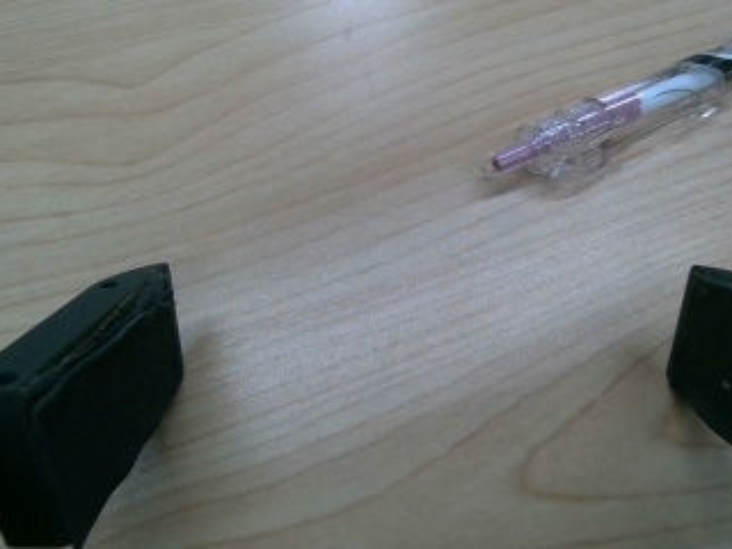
Please compute the straight-line distance between the pen located at (646, 104) and the surface at (579, 470). Report lengths in m. -> 0.080 metres.
What's the straight distance from the surface at (101, 524) over to the surface at (236, 179)? Report lengths in m. -> 0.073 metres.
The pen located at (646, 104) — depth? Report lengths in m. -> 0.110 metres.
Between the surface at (518, 298) and the surface at (243, 74), what's closest to the camera? -> The surface at (518, 298).
Between the surface at (88, 490) and the surface at (101, 524), how much farther out is the latter? Report lengths in m. -> 0.024 metres.
Given the surface at (236, 179) and the surface at (579, 470), return the one closer to the camera. -> The surface at (579, 470).
